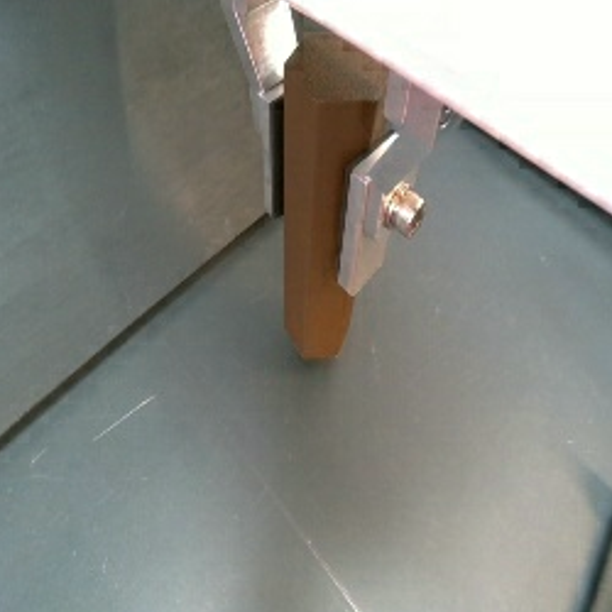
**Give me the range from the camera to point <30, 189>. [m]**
0.162 metres

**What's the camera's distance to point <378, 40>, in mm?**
82 millimetres

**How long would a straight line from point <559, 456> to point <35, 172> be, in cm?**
26.0 centimetres

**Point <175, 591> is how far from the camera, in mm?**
149 millimetres

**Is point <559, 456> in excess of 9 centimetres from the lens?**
Yes

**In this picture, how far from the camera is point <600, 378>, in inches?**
8.2 inches

